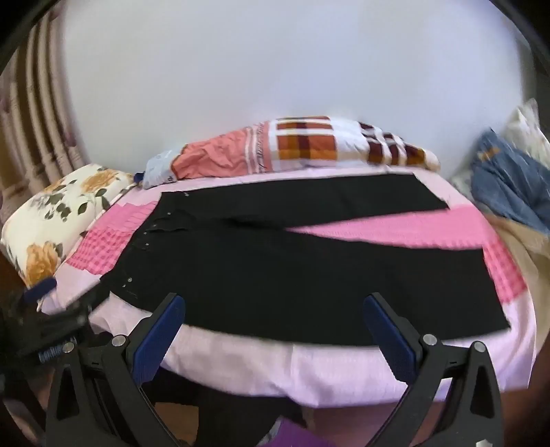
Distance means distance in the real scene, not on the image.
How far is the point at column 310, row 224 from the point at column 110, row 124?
Around 945mm.
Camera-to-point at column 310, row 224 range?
Close to 381mm.
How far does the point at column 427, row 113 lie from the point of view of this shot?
Somewhere near 536mm.
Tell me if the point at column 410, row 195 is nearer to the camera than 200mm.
Nope.
